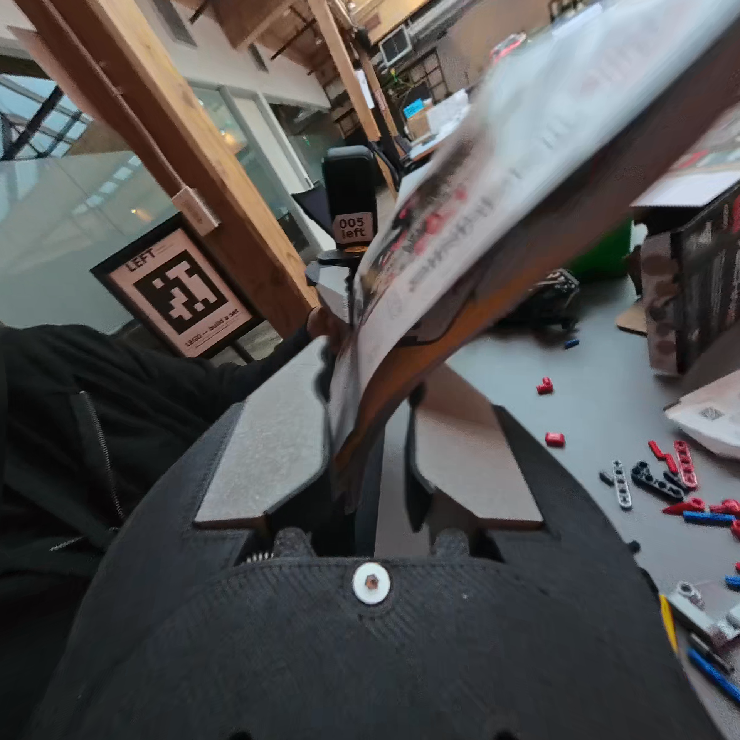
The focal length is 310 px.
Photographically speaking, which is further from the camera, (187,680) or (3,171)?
(3,171)

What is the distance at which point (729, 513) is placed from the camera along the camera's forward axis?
200 millimetres

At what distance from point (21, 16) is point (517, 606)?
348.2 cm

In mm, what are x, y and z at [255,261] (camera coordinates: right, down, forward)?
(-369, -348, 998)

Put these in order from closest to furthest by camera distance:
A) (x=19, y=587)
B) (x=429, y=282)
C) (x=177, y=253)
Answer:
(x=429, y=282) → (x=19, y=587) → (x=177, y=253)

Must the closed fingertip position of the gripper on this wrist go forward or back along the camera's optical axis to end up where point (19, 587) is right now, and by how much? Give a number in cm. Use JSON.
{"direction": "forward", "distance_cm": 6.8}

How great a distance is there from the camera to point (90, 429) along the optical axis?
1.040 ft

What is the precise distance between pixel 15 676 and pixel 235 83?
5331 mm

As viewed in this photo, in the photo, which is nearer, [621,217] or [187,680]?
[187,680]

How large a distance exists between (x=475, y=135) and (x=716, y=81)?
0.051 meters

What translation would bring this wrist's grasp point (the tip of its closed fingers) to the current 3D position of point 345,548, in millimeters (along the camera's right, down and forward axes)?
(-26, 201, 171)

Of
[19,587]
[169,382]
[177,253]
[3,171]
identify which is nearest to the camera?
[19,587]

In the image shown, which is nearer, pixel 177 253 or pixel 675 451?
pixel 675 451

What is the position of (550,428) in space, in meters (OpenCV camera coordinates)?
(0.178, 0.057, 0.305)

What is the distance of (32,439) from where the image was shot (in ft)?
0.962

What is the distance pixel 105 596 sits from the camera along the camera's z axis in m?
0.051

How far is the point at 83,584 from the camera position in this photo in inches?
9.67

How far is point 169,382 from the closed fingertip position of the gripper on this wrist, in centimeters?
39.0

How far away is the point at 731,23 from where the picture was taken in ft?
0.161

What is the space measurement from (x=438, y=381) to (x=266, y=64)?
6630mm

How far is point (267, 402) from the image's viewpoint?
0.309ft

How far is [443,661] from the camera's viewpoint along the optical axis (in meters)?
0.042

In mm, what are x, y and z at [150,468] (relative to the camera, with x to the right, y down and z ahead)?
(-238, 107, 336)

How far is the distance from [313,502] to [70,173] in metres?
3.463

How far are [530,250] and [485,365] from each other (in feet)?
1.192

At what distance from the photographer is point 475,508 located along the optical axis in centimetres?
6.5

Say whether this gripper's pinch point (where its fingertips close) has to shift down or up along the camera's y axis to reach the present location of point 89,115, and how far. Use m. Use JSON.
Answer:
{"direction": "up", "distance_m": 0.619}
